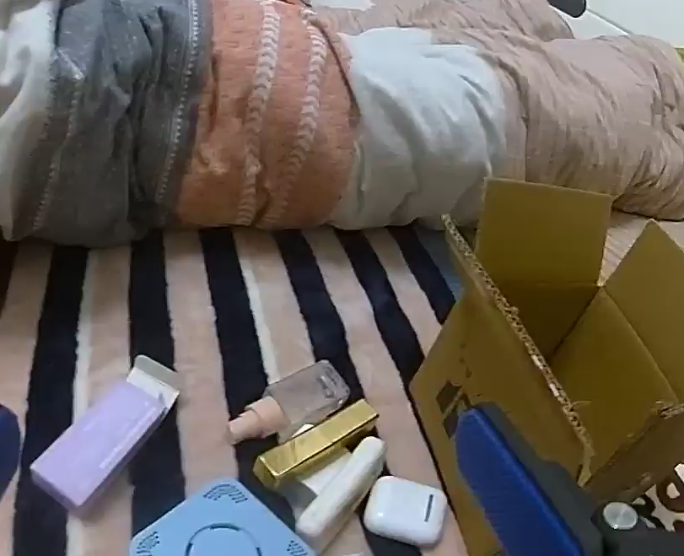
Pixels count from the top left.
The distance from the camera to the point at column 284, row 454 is 11.5 inches.
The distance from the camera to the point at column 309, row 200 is 17.7 inches.
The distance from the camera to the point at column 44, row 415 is 11.5 inches.
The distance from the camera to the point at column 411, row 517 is 12.0 inches.
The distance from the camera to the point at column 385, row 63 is 16.8 inches.
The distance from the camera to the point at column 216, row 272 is 17.6 inches.
